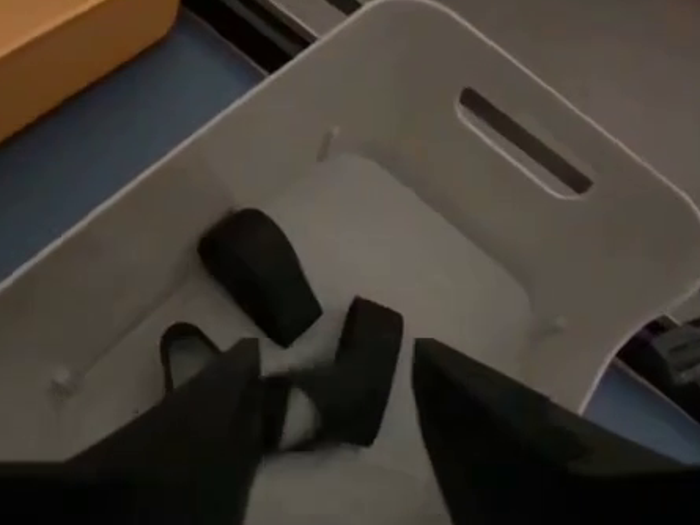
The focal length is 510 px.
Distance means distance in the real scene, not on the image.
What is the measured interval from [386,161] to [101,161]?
0.127 metres

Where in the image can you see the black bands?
(258, 277)

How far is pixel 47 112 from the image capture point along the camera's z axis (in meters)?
0.208

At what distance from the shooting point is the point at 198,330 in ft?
0.604

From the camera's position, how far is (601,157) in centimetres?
18.3

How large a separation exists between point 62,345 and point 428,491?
0.142 meters

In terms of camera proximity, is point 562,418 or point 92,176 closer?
point 562,418

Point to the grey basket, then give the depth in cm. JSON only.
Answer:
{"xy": [573, 238], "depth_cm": 20.9}

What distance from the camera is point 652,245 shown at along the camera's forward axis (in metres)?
0.185

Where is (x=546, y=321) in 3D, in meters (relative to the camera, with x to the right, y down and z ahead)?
(0.083, 0.025, 0.228)

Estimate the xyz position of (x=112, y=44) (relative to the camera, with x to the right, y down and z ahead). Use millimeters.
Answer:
(-99, -91, 205)

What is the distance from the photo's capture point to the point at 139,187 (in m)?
0.125

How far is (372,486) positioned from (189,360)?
0.082 m

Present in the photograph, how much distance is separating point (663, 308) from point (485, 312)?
70mm

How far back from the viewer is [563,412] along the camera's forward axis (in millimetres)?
75

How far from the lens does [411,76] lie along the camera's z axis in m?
0.206

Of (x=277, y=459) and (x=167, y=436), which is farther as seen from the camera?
(x=277, y=459)

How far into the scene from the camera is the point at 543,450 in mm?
64

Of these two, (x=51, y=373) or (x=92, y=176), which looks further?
(x=92, y=176)
